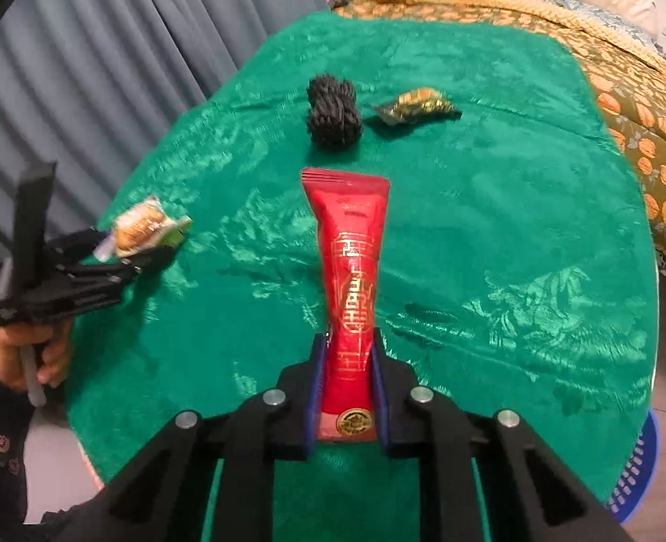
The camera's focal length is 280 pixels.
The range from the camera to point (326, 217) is 12.6 cm.
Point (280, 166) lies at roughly 24.8 cm from the camera.
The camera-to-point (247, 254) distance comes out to 20.0 cm.
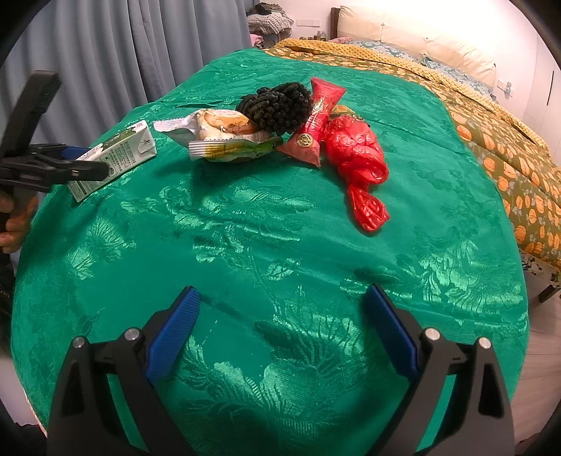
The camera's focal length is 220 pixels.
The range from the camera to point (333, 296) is 11.2 cm.
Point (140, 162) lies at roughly 20.2 cm from the camera.
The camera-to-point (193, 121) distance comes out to 14.9 cm.
